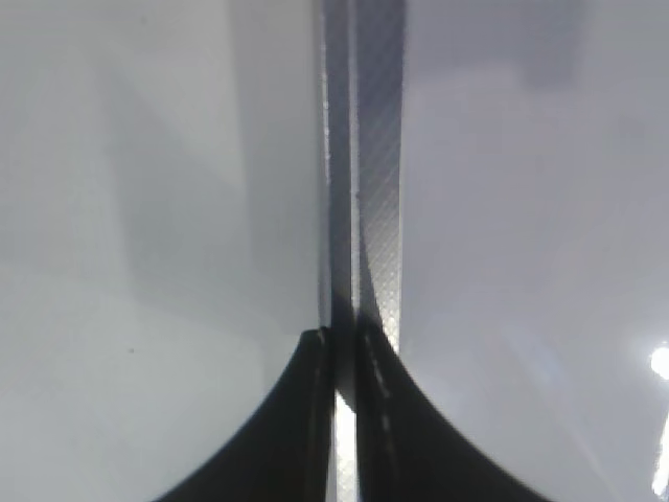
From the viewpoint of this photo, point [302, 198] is 124 millimetres away.
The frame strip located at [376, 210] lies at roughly 125 millimetres from the camera.
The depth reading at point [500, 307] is 136 millimetres.
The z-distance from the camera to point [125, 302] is 133 millimetres.
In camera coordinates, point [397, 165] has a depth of 121 millimetres.
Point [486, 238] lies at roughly 129 millimetres from the camera.
